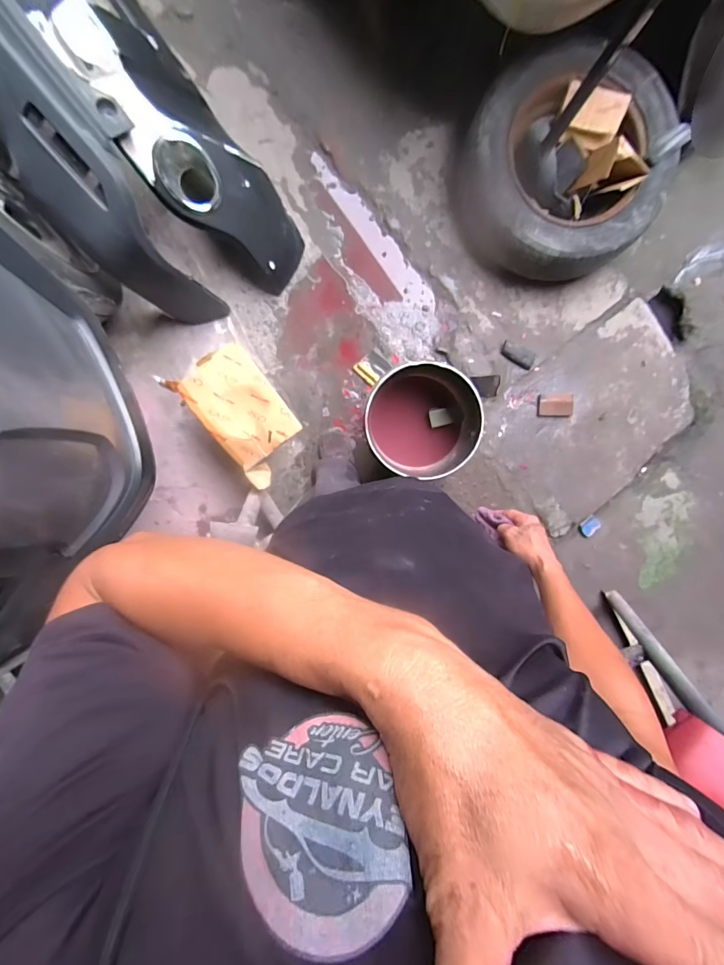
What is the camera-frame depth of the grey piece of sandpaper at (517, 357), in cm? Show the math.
Opposite edges: (500, 346), (534, 364)
True size across the line of sight: about 12.7 cm
Size in pixels = sqrt((534 - 500)^2 + (364 - 346)^2) = 38 px
Focal length: about 400 px
Depth = focal length * true size / size in pixels = 400 * 12.7 / 38 = 133.7 cm
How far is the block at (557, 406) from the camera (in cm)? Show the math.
Opposite edges: (536, 406), (574, 406)
True size across the line of sight: about 12.7 cm
Size in pixels = 574 - 536 = 38 px
Depth = focal length * true size / size in pixels = 400 * 12.7 / 38 = 133.7 cm
